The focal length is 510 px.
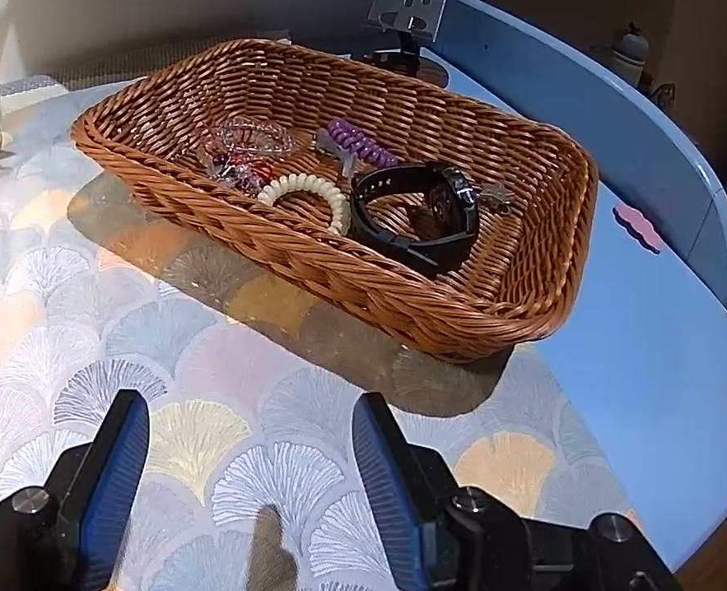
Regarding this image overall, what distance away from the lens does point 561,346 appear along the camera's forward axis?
0.901ft

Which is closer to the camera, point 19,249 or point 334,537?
point 334,537

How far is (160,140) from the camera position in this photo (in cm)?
31.8

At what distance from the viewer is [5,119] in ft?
1.234

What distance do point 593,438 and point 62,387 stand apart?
0.273 meters

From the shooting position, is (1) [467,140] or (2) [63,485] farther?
(1) [467,140]

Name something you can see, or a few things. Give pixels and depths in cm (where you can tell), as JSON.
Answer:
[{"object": "purple spiral band", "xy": [358, 142]}, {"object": "black wristwatch", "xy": [420, 212], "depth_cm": 30.7}, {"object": "cream beaded bracelet", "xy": [309, 200]}, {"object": "wicker basket", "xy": [527, 303]}]

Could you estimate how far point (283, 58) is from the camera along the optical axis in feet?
1.200

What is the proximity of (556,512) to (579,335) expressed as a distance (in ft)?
0.362

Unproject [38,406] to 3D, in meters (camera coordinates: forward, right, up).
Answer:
(0.211, -0.159, -0.058)

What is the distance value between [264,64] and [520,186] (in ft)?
0.719

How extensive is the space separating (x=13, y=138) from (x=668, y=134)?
1.829ft

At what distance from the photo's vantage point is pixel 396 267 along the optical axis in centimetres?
20.7

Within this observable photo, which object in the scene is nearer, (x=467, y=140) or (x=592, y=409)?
(x=592, y=409)

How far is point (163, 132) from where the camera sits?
0.319m

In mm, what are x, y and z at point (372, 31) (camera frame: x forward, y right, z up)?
(562, 24, 320)

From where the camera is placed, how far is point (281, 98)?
377mm

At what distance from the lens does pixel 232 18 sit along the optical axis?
475 millimetres
